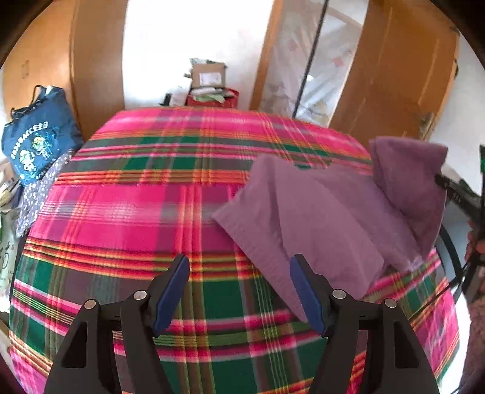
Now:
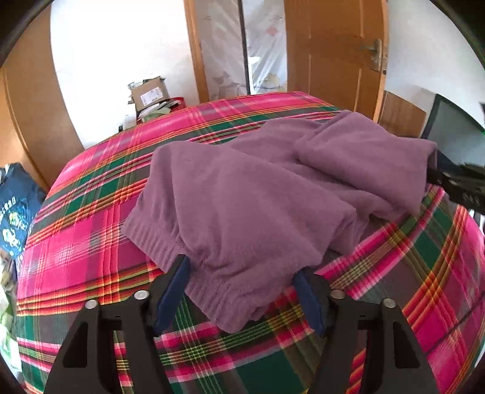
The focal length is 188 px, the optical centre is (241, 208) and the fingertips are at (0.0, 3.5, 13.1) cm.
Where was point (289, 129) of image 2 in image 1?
[348, 178]
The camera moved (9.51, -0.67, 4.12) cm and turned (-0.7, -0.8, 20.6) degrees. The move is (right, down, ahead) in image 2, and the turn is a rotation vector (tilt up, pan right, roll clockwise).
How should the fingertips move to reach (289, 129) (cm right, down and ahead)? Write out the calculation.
In image 1: (348, 178)
Lens distortion: too large to triangulate
Depth ≈ 23.6 cm
Right of the camera ≈ 6.5 cm
Down from the camera ≈ -11.0 cm
From the fingertips = (right, down, depth) − fingertips = (6.5, -11.0, 23.6) − (0.0, 3.5, 13.1) = (6.5, -14.5, 10.5) cm
Would the fingertips close on that exact spot? no
